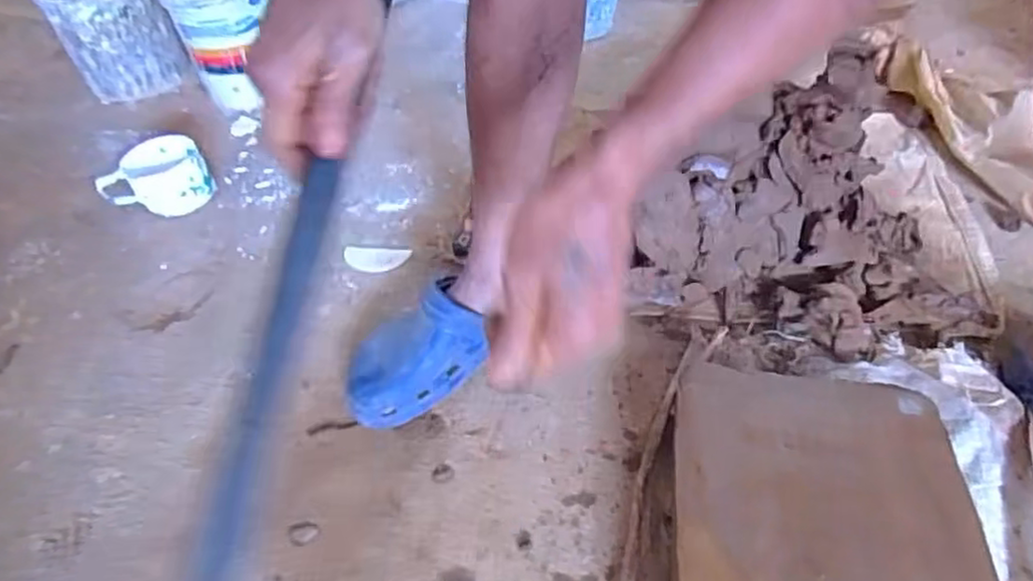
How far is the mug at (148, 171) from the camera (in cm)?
96.0
